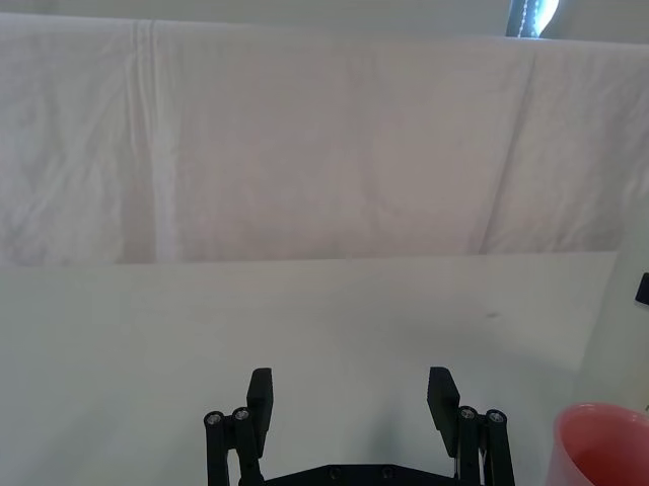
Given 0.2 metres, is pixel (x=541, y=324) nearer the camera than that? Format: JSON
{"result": false}
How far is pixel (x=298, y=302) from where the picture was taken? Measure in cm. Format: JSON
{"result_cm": 48}
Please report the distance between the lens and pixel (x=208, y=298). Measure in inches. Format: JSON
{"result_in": 19}
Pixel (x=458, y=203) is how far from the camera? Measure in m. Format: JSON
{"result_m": 0.63}
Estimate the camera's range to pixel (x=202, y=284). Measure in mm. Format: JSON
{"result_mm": 514}
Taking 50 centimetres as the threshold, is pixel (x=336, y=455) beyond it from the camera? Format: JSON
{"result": false}
